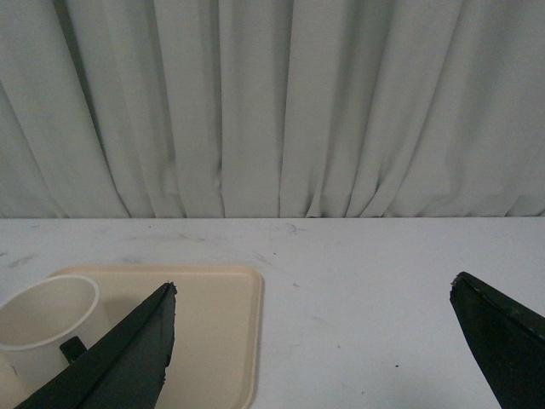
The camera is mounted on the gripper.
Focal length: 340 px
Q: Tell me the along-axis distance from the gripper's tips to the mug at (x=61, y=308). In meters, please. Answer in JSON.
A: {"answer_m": 0.197}
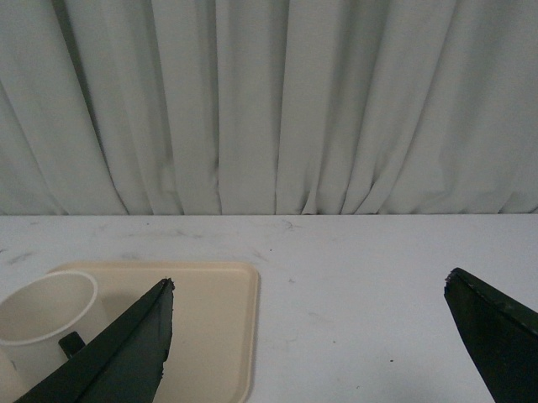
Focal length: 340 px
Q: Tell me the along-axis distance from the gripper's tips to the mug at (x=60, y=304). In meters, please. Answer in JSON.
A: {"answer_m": 0.197}
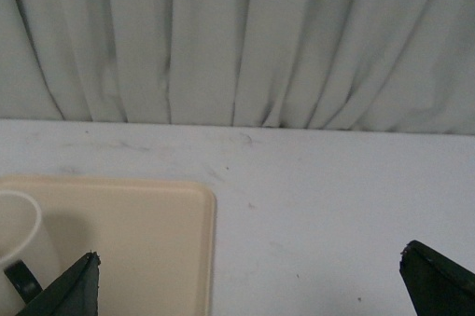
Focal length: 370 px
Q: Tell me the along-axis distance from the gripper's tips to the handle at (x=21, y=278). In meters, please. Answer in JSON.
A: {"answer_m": 0.139}
